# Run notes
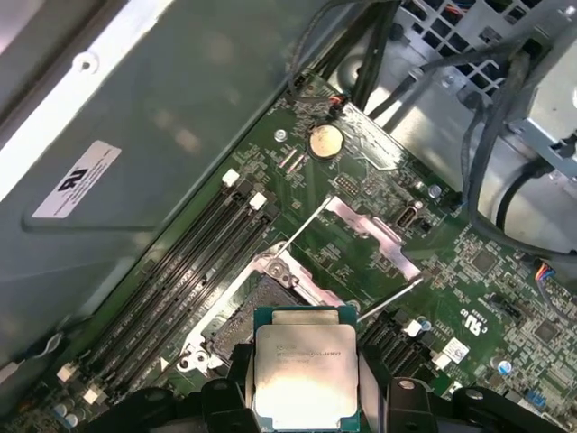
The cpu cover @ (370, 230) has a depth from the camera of 0.22 metres.
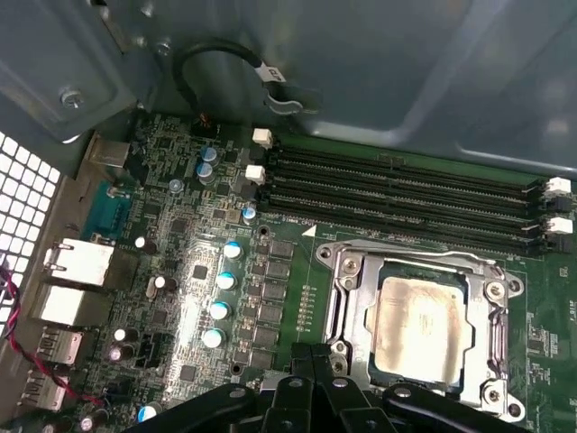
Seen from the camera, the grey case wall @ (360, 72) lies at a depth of 0.15 metres.
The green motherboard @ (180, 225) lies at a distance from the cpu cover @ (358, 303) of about 0.09 metres.
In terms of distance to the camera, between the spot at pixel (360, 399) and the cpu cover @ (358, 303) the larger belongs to the cpu cover @ (358, 303).
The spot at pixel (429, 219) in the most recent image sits 0.18 metres from the camera.
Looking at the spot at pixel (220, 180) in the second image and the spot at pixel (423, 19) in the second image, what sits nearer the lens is the spot at pixel (423, 19) in the second image.
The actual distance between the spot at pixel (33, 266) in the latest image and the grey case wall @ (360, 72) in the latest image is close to 0.15 metres.
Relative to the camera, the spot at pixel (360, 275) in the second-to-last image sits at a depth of 0.22 metres.
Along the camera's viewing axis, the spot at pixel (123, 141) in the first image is 0.12 metres out.
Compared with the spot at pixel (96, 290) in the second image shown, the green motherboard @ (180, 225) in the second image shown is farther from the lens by 0.03 metres.
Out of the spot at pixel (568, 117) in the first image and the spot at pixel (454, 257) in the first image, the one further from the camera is the spot at pixel (454, 257) in the first image.
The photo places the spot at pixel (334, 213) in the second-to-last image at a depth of 0.22 metres.
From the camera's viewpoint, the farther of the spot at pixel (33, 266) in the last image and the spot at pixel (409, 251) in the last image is the spot at pixel (409, 251) in the last image.
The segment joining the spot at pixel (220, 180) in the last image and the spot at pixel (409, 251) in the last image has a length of 0.10 metres.
